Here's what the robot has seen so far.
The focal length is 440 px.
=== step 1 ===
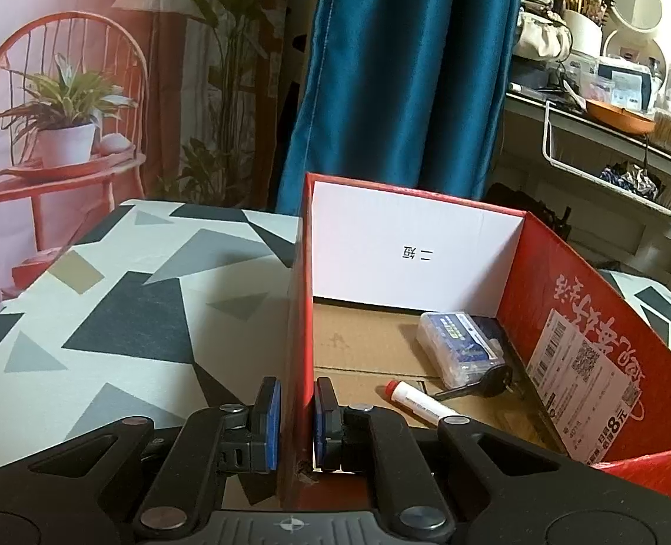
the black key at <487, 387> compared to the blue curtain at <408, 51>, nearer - the black key
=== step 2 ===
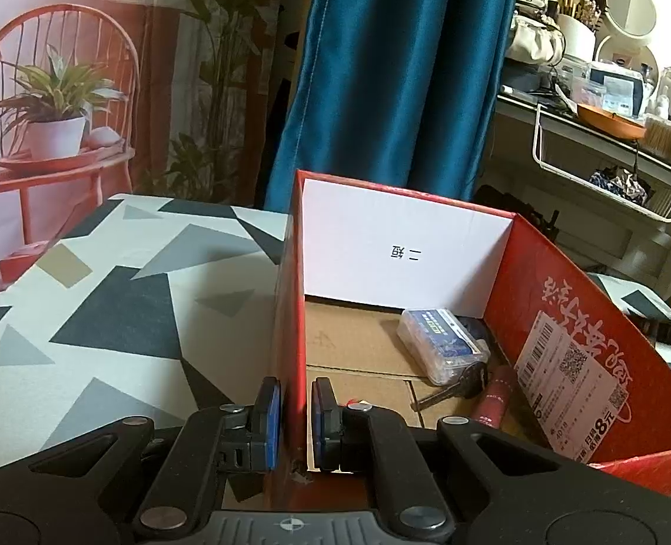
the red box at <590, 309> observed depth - 29.5 centimeters
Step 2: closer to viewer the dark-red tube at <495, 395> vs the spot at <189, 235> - the dark-red tube at <495, 395>
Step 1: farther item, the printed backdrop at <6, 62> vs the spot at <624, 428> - the printed backdrop at <6, 62>
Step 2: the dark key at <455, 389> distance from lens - 34.3 centimeters
